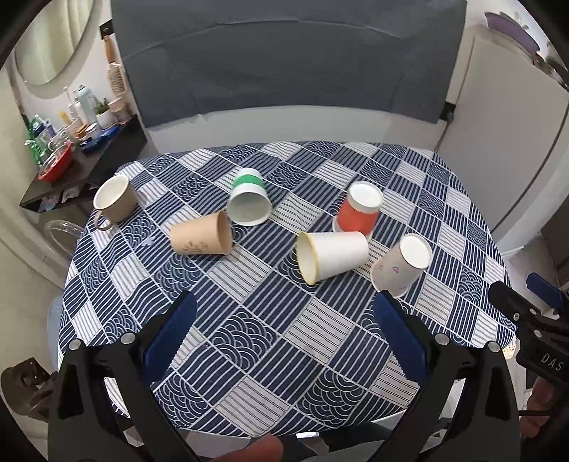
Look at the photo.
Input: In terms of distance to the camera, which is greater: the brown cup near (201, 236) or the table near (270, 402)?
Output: The brown cup.
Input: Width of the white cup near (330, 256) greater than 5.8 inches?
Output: No.
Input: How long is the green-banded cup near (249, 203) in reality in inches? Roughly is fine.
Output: 4 inches.
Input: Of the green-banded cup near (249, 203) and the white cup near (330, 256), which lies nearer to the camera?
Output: The white cup.
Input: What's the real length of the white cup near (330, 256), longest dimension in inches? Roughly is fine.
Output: 4 inches.
